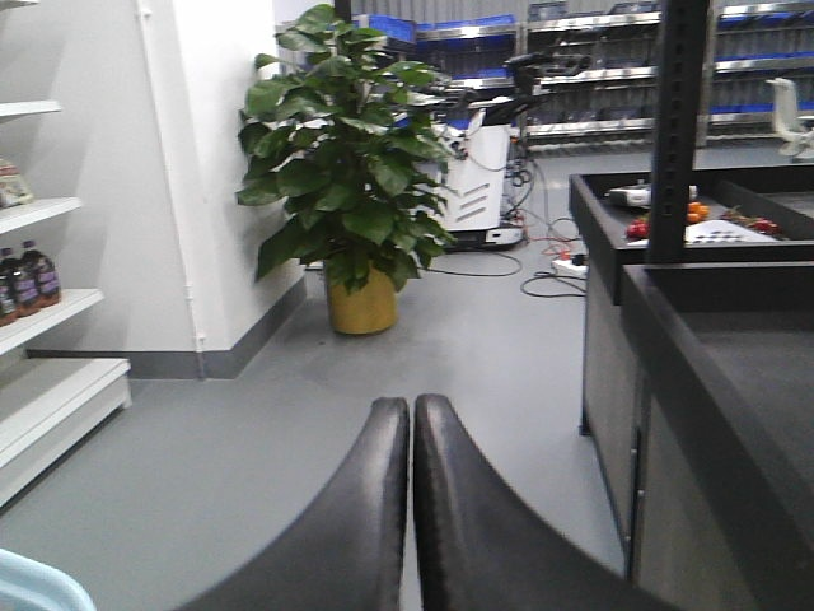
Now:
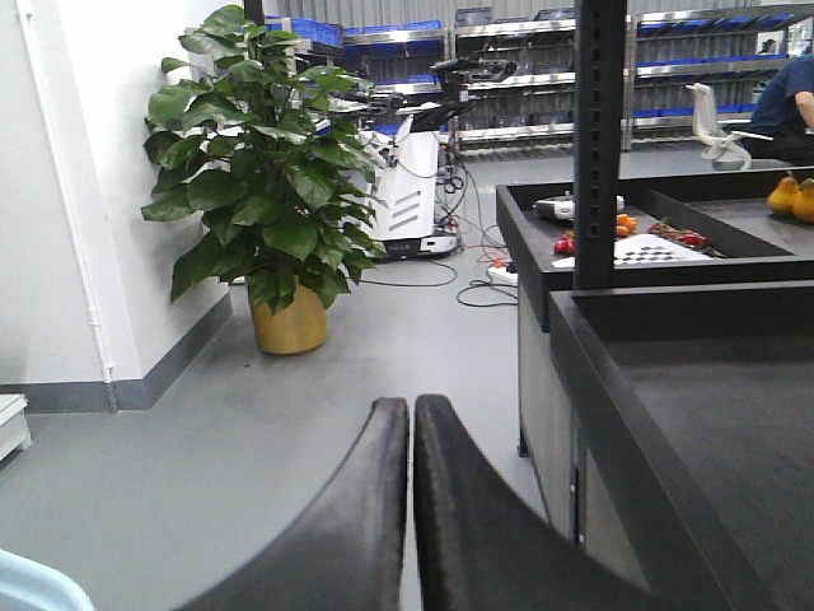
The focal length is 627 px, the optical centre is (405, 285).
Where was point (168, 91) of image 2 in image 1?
[264, 85]
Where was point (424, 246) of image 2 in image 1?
[489, 238]
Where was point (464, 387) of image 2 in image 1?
[526, 370]
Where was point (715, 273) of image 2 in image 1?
[785, 252]
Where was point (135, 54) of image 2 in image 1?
[232, 50]
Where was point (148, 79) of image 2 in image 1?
[244, 74]
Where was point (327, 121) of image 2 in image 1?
[405, 114]
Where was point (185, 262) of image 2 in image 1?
[270, 245]
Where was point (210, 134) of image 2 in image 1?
[298, 125]
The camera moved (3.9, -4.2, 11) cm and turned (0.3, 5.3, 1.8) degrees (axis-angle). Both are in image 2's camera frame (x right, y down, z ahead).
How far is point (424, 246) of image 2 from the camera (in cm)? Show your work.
Same point in image 1: (489, 238)
Lens distortion: small
Corrected for the turn = (489, 238) rotated by (-0.3, -5.3, -1.8) degrees = (429, 240)
Disparity in y = 240 − 246 = -6 px, too small to triangulate
Depth by eye ≈ 357.7 cm
